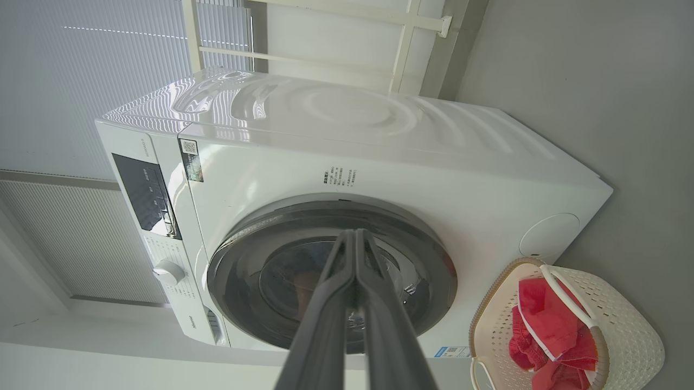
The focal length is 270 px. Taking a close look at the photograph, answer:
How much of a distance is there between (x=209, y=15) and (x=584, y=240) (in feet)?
4.846

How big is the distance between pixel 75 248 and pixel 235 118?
78.01 inches

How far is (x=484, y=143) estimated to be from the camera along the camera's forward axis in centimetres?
50.6

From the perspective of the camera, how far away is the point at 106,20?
3.560 ft

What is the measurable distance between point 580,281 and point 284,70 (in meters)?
1.271

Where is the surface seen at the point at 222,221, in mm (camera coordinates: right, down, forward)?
(-205, 7, 445)

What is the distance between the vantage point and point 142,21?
43.03 inches

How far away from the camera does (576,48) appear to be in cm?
54.1

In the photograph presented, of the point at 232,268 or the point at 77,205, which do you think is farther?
the point at 77,205

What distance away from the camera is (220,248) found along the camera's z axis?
43.8 cm

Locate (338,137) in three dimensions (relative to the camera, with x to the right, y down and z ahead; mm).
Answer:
(-11, -131, 434)

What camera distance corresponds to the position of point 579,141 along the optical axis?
518mm

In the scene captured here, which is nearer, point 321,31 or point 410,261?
point 410,261

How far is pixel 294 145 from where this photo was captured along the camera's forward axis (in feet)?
1.254

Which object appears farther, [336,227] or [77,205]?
[77,205]

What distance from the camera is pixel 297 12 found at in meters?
1.073

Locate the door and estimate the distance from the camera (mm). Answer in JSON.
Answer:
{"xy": [434, 281], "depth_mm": 478}

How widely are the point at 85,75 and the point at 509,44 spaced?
1775 mm
